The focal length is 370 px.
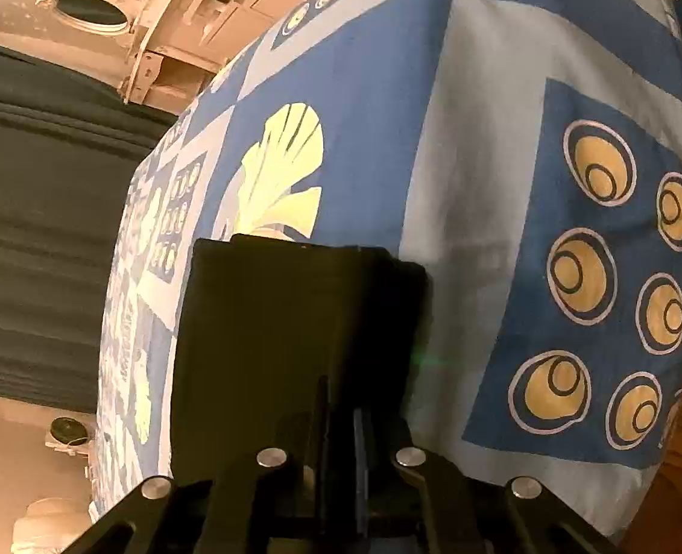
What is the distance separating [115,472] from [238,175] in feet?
2.780

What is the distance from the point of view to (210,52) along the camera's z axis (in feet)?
5.736

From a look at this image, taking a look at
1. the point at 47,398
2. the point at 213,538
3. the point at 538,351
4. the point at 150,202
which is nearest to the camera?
the point at 213,538

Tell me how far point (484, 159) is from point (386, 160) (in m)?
0.042

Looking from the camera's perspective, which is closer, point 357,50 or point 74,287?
point 357,50

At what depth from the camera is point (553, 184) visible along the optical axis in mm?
95

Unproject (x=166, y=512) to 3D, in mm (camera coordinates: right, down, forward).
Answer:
(-36, 48, 59)

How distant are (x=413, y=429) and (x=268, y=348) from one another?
7.1 centimetres

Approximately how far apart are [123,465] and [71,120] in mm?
3132

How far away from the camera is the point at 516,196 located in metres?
0.102

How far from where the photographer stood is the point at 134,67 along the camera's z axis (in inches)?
72.88

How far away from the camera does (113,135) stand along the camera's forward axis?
2.618 m

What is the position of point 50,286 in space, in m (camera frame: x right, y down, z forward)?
(-2.407, 0.051, 2.382)

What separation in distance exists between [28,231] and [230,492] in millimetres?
3365

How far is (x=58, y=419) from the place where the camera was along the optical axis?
2.322 meters

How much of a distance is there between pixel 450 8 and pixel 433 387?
15.6cm

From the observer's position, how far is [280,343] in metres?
0.149

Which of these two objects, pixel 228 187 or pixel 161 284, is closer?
pixel 228 187

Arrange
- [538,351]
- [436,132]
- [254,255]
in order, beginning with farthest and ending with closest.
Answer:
[254,255] > [436,132] > [538,351]

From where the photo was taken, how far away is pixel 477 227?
10.8 cm

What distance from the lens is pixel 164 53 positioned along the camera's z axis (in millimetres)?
1705

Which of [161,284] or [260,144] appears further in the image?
[161,284]

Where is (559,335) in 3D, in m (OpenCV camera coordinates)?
(0.059, 0.015, 0.087)
